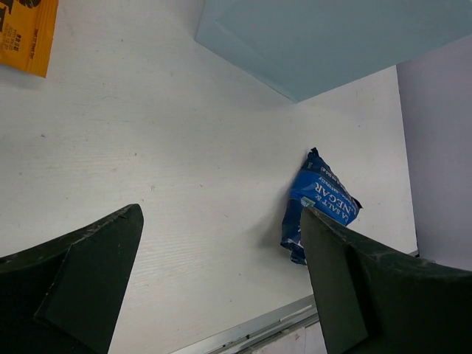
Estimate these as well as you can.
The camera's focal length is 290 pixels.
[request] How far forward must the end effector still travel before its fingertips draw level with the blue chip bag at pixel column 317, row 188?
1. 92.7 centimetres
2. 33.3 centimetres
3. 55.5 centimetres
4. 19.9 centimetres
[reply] 4.
